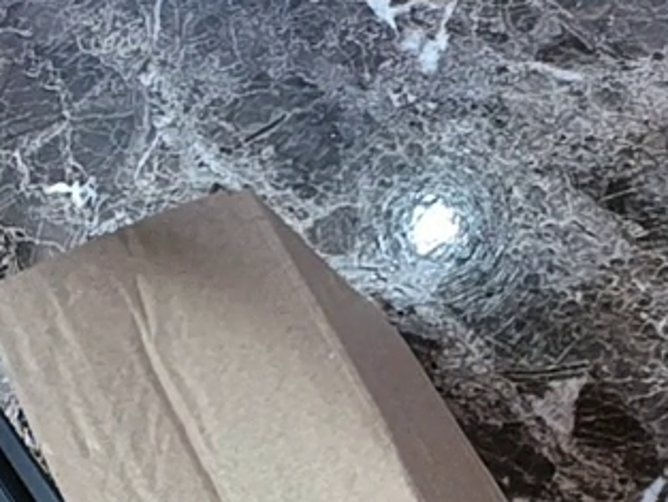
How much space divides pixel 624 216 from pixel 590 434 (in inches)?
2.26

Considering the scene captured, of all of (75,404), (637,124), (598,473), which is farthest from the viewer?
(637,124)

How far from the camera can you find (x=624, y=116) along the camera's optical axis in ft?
0.635

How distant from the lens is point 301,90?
0.802 feet

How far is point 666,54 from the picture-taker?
0.193 metres

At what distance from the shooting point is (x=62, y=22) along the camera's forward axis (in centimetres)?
32.2

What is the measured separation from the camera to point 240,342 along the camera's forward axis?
11.0cm

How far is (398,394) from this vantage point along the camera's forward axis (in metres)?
0.124

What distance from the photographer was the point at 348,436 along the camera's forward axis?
0.101 m

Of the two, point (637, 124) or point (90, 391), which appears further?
point (637, 124)

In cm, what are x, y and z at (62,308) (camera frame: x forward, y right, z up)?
(11.2, -4.4, -0.9)

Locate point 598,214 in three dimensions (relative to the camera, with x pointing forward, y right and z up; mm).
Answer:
(189, 71, 10)

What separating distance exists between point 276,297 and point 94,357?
30mm

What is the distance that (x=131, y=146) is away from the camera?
27.2 centimetres

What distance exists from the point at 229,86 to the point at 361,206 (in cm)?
7.6

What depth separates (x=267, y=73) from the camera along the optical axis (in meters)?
0.254

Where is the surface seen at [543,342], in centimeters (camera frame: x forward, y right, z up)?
(18.4, 5.4, -2.4)

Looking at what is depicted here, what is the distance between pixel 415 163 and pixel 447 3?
5.9 cm

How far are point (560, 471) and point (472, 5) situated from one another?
14.5cm

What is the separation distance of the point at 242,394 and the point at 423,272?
0.106m

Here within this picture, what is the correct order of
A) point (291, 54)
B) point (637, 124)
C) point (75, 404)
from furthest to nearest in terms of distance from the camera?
1. point (291, 54)
2. point (637, 124)
3. point (75, 404)

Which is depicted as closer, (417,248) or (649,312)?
(649,312)

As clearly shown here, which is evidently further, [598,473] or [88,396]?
[598,473]
